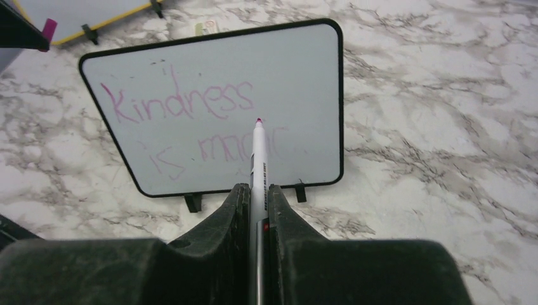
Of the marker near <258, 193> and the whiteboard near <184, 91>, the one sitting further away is the whiteboard.
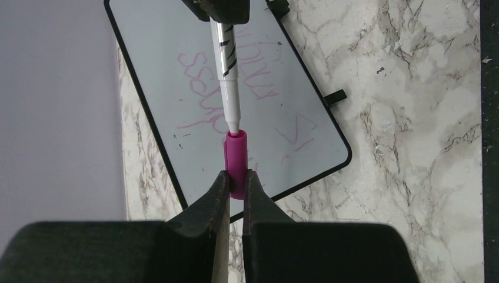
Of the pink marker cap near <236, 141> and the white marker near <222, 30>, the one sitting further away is the pink marker cap.
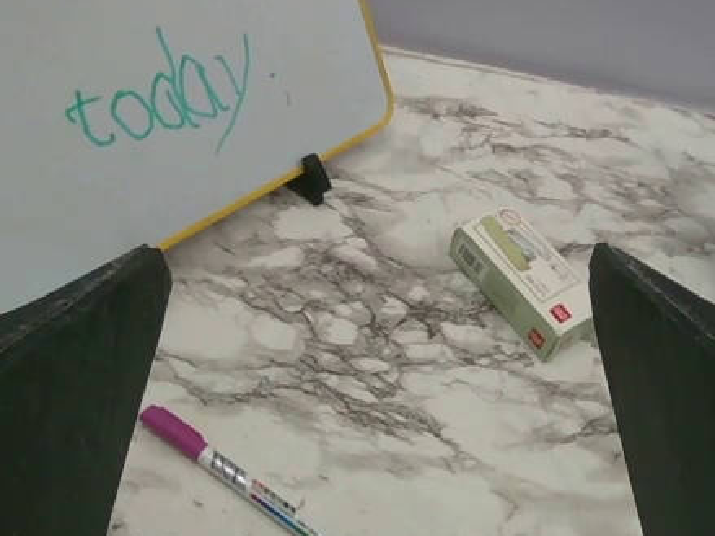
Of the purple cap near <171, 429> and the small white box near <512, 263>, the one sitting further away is the small white box.
